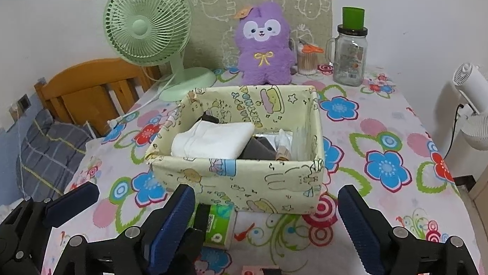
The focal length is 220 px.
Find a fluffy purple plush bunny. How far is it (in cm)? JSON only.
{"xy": [264, 47], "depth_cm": 47.8}
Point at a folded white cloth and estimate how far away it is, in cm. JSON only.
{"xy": [213, 141], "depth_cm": 23.8}
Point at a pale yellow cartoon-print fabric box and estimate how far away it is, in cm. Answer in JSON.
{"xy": [267, 181], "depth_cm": 20.8}
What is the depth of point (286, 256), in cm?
21.4
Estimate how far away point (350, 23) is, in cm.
41.1
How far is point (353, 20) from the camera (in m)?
0.403
